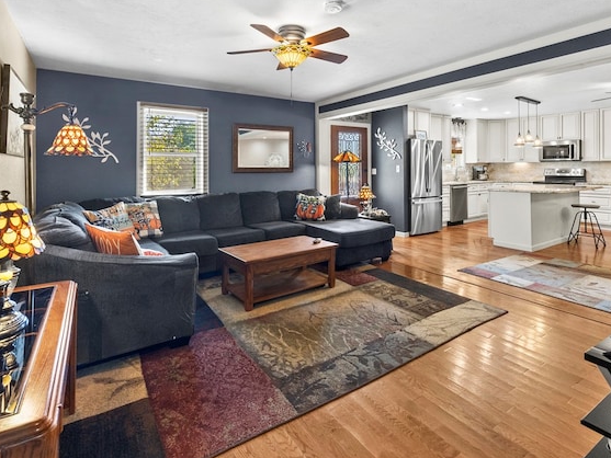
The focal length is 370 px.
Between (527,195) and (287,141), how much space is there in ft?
12.7

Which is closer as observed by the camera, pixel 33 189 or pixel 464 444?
pixel 464 444

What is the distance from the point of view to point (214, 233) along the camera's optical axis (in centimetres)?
461

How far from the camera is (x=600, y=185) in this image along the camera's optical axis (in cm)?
712

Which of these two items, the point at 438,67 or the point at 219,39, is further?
the point at 438,67

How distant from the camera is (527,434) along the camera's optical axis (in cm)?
175

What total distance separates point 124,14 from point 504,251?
562cm

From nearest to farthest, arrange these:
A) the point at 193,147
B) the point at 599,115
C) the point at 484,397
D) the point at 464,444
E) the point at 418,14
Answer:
the point at 464,444 → the point at 484,397 → the point at 418,14 → the point at 193,147 → the point at 599,115

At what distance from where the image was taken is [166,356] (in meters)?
2.52

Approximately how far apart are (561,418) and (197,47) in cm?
418

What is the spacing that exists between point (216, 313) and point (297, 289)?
856mm

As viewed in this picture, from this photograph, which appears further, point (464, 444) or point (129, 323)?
point (129, 323)

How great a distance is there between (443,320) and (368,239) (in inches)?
71.3

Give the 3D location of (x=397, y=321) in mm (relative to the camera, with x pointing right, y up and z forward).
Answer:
(771, -775, 3078)

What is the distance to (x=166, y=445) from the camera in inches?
66.8

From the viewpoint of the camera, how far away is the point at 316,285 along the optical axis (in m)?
3.85

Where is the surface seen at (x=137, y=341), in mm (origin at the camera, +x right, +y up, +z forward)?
(-1112, -745, 2440)

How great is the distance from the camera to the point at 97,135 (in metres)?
4.76

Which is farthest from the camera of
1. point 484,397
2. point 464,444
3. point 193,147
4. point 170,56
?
point 193,147

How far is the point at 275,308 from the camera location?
11.1 feet

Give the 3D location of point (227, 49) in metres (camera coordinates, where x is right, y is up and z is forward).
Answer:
(-0.82, 1.89, 3.88)

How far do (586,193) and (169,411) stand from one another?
878 cm

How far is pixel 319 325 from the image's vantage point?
3007 mm
